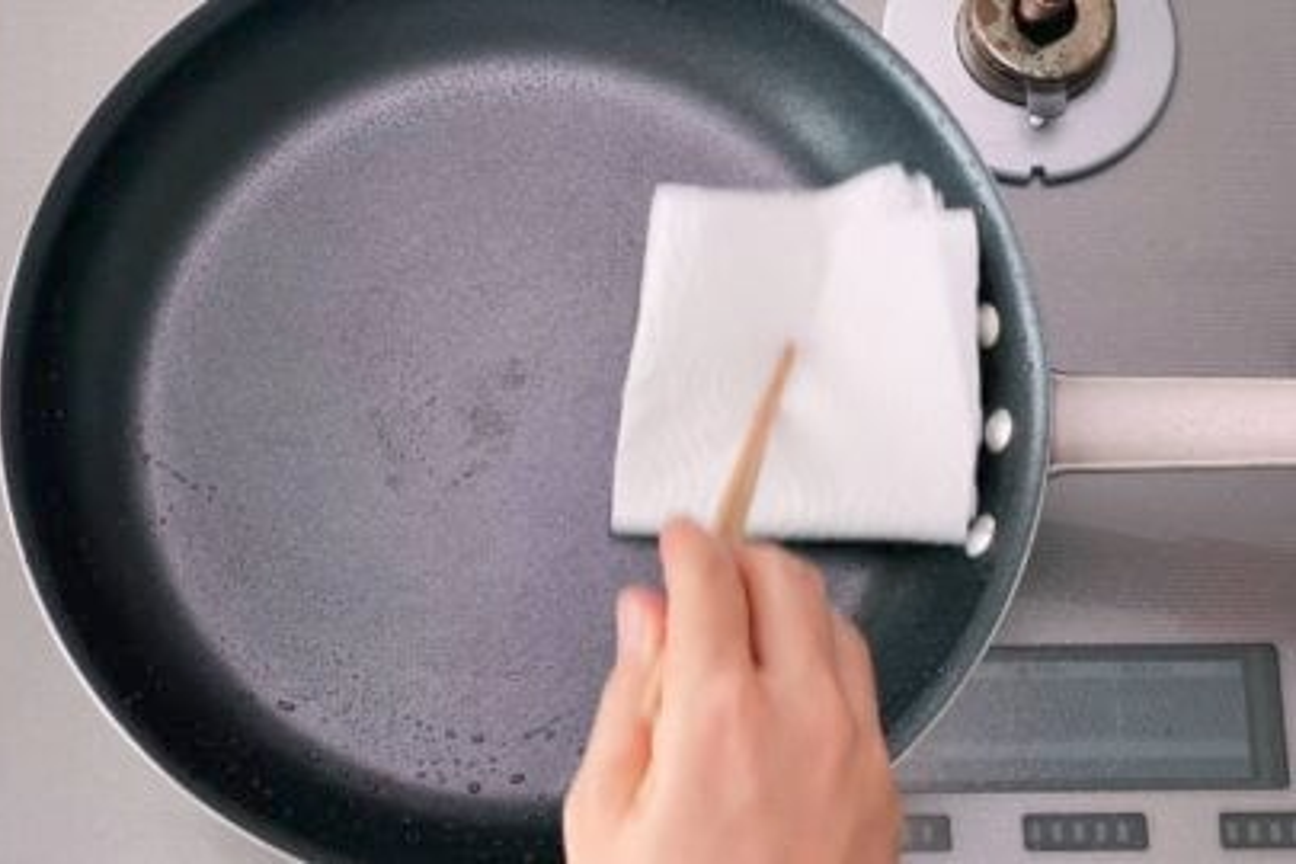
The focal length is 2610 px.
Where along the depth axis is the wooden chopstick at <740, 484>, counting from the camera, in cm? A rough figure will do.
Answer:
About 64 centimetres.
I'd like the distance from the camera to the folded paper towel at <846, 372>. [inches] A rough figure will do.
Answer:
About 28 inches.
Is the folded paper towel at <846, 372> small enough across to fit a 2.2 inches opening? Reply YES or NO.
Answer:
NO.
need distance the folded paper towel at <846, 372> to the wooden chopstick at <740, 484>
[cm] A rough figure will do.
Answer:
About 8 centimetres.
